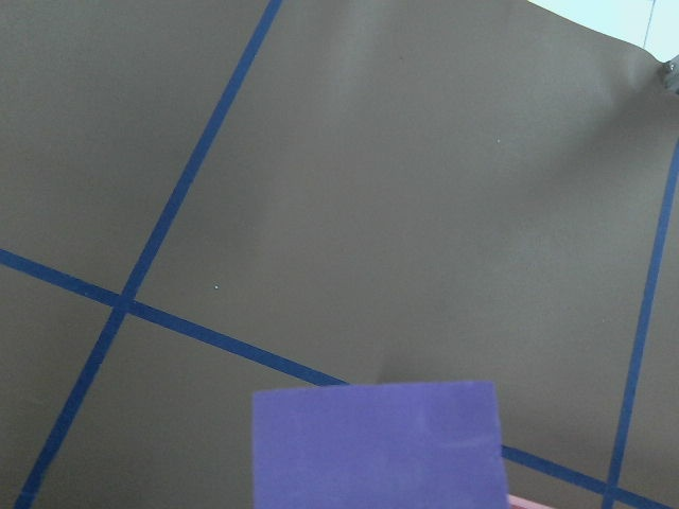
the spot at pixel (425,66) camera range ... 43.6cm.
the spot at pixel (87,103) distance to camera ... 38.2cm.
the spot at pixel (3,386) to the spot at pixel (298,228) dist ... 23.3cm.
